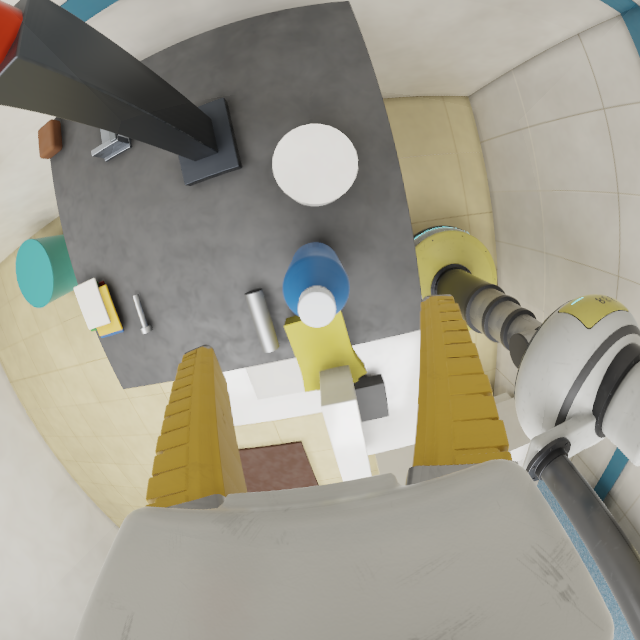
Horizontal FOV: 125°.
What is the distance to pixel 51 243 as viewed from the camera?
39.37 inches

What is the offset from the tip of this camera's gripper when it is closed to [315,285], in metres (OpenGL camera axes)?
(-0.003, 0.045, -0.101)

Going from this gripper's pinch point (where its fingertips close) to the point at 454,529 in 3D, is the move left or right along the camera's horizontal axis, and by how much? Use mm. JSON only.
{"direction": "right", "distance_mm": 21}

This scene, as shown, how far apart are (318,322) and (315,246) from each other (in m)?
0.161

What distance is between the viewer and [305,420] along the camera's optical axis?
160.2cm

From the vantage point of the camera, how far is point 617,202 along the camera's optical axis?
1.572ft

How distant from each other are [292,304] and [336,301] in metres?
0.045

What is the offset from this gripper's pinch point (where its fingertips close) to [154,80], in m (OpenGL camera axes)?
(-0.153, 0.235, -0.009)

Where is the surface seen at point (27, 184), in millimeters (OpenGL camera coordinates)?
(-1068, 495, -605)

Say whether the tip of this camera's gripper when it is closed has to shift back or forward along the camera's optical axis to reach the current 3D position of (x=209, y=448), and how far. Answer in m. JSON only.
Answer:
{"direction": "back", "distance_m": 0.087}

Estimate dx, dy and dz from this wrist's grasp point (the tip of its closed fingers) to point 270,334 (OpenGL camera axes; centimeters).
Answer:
(-7.8, -1.0, -29.3)

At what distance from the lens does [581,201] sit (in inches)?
24.78

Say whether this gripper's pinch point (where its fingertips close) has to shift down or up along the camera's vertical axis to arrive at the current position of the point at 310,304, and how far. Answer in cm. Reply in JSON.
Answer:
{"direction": "up", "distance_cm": 2.6}

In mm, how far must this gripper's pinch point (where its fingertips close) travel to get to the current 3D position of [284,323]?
294

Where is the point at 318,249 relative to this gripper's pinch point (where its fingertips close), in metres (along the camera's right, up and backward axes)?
(-0.001, 0.098, -0.178)

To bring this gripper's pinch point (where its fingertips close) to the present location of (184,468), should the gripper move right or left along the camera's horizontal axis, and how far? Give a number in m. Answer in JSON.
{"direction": "left", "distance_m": 0.038}

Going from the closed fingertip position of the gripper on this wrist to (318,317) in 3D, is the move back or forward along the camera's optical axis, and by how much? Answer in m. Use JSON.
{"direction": "forward", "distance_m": 0.079}

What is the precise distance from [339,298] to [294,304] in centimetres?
4.5

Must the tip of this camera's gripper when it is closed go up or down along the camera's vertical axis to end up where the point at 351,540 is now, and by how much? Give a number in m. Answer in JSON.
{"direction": "down", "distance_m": 0.020}

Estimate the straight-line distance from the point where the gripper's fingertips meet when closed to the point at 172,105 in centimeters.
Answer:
28.0
